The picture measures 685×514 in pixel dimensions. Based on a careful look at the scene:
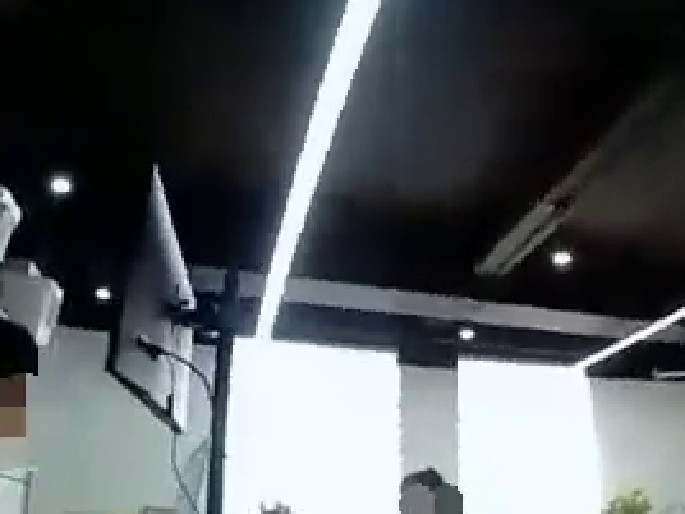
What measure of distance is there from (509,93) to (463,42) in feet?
1.33

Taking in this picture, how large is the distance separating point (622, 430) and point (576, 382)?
2.403 ft

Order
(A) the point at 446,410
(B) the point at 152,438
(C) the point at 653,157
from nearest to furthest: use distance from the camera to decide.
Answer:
1. (C) the point at 653,157
2. (B) the point at 152,438
3. (A) the point at 446,410

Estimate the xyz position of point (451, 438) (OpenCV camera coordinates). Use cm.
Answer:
(96.9, 163.0, 460.8)

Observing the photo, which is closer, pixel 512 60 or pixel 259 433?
pixel 512 60

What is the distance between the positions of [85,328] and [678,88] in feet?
15.05

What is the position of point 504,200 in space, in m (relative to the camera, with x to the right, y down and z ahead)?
(1.019, -0.366, 3.304)

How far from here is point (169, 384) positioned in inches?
37.25

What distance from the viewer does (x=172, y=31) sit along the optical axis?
2301 millimetres

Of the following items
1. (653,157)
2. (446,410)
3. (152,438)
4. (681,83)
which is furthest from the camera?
(446,410)

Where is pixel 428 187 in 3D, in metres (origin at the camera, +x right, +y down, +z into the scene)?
(0.518, -0.425, 3.256)

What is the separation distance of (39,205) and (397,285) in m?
2.81

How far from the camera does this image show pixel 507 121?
2716mm

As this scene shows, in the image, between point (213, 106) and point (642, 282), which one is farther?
point (642, 282)

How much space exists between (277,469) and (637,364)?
4.03 m

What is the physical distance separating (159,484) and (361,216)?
246.7 centimetres

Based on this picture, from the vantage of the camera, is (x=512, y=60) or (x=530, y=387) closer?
(x=512, y=60)

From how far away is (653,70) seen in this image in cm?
225.7

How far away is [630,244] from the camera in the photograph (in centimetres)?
358.8

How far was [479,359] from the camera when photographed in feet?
16.88

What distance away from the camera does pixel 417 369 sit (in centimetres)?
493.5

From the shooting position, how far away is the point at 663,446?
477.7cm

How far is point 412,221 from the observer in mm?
3561
